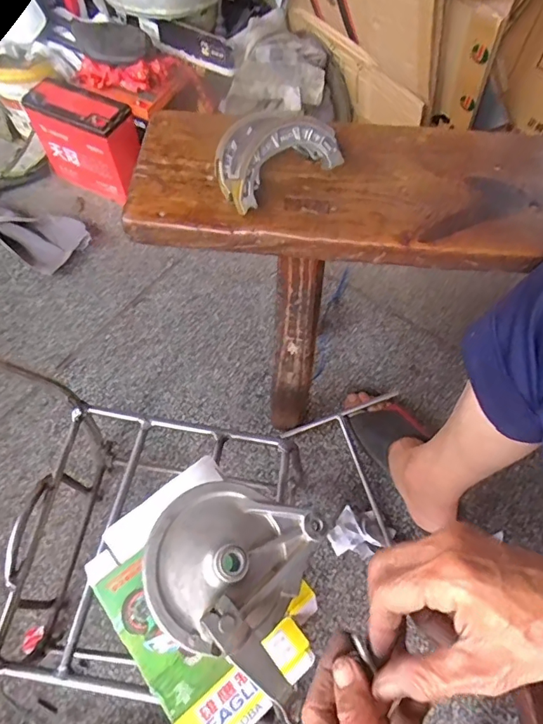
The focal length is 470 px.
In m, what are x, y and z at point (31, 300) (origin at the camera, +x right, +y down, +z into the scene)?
(-0.432, -0.110, 0.839)

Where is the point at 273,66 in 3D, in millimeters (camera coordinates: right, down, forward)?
(4, -528, 832)

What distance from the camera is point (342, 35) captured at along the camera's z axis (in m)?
0.81

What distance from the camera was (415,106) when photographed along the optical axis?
0.75 m

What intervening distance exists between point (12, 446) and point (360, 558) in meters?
0.53

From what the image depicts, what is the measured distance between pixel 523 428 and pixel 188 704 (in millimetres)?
356

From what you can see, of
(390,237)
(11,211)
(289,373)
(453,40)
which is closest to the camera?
(390,237)

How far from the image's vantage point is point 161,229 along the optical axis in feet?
1.26

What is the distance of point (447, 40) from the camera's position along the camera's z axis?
651 mm

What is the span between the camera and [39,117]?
2.856 feet

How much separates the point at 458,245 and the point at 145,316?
1.919 feet

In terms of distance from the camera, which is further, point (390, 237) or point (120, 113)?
point (120, 113)

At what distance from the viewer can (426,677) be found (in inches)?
9.59

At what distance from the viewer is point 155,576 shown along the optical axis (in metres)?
0.37

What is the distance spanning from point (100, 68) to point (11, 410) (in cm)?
63.6

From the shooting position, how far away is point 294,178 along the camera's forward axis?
0.41 metres

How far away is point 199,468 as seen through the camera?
1.530ft

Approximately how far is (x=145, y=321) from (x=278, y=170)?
476 mm

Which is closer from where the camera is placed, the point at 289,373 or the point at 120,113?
the point at 289,373

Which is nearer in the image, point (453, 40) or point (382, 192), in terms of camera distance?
point (382, 192)

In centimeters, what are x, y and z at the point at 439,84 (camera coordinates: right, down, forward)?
(25.8, -42.6, 71.5)

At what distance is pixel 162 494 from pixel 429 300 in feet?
1.98

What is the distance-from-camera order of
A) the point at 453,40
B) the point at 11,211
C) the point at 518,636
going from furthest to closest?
1. the point at 11,211
2. the point at 453,40
3. the point at 518,636
